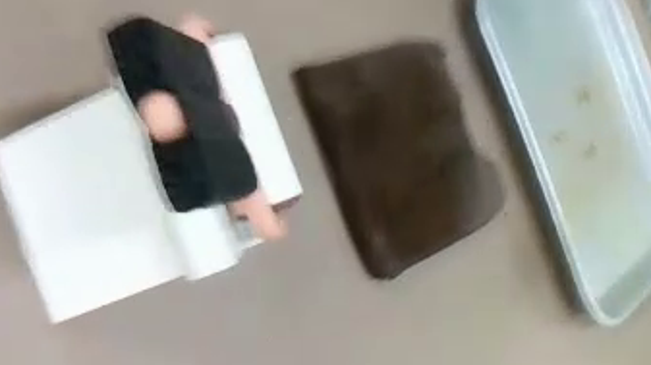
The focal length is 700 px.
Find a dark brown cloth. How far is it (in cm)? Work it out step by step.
Location: (416, 188)
Endpoints: (364, 55), (441, 249)
Apparent span = √((441 − 364)² + (249 − 55)²) = 209 px
Physical span ≈ 16.0 cm
Depth = focal length × physical span / apparent span = 700 × 16.0 / 209 = 53.6 cm
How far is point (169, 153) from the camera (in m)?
0.265
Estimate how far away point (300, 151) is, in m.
0.484
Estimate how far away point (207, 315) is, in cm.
41.7
